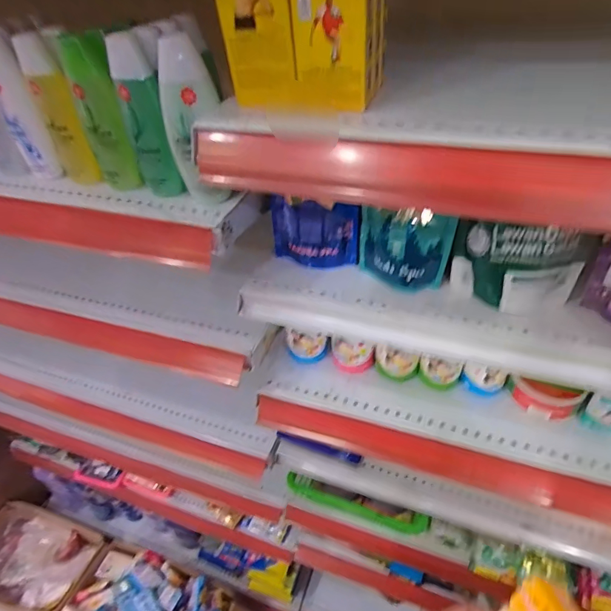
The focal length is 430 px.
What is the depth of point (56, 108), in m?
0.403
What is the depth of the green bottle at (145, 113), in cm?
39.1
